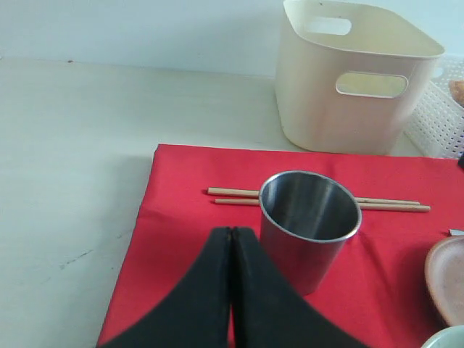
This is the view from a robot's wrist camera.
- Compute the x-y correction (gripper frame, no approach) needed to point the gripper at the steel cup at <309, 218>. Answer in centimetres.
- Right: 6.7 cm; down: 8.8 cm.
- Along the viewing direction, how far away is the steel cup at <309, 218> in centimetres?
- 31.3 cm.
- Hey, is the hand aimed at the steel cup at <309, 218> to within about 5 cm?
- Nope.
